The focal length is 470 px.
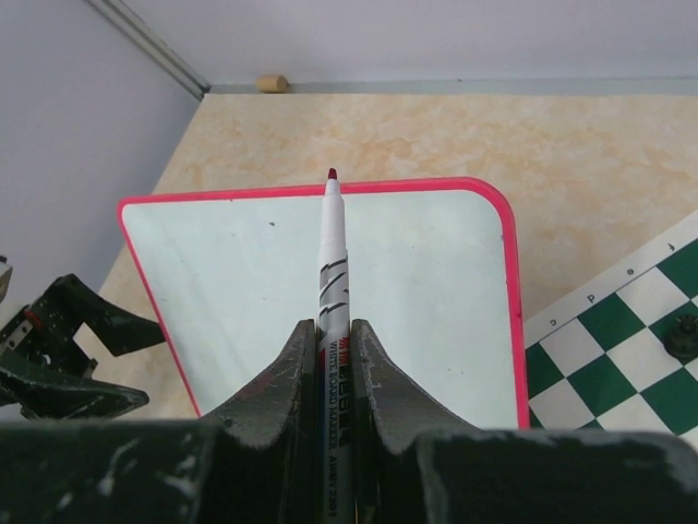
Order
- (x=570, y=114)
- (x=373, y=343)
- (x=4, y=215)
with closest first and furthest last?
(x=373, y=343) → (x=570, y=114) → (x=4, y=215)

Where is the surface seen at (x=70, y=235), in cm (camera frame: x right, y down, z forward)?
(-46.4, -4.4, 78.1)

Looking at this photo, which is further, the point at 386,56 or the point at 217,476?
the point at 386,56

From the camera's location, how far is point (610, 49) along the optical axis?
1.463 feet

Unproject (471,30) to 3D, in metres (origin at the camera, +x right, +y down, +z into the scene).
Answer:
(0.130, -0.245, 0.498)

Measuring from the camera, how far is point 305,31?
0.622 m

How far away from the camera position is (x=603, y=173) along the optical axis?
1.435ft

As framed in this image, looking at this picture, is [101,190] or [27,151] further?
[101,190]

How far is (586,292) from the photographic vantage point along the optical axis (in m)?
0.403

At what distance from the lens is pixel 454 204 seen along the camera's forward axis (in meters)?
0.245

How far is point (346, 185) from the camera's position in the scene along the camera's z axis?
278mm

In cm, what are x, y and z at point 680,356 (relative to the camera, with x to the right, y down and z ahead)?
(24.6, 7.0, 34.5)

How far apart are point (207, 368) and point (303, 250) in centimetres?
19.7

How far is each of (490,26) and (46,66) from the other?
2.114 ft

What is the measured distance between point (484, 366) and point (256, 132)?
572 millimetres

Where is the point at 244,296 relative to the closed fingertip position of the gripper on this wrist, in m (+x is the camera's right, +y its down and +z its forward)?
(-0.079, 0.006, 0.227)

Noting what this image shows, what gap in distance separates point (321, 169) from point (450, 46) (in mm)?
218

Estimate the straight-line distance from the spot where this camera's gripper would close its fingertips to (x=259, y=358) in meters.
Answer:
0.268

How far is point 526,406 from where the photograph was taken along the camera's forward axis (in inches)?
10.96

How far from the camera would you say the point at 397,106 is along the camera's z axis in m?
0.605

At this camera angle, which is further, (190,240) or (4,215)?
(4,215)

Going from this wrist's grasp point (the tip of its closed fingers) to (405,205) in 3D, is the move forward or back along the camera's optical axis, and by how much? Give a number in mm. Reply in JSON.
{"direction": "forward", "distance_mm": 112}

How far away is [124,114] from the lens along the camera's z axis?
809mm

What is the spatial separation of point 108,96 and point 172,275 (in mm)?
527

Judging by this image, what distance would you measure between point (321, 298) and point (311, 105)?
0.608 meters

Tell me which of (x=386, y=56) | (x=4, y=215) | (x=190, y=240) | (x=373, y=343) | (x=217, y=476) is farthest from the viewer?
(x=4, y=215)

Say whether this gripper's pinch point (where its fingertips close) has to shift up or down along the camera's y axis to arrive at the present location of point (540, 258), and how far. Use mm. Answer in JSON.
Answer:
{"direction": "up", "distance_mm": 25}
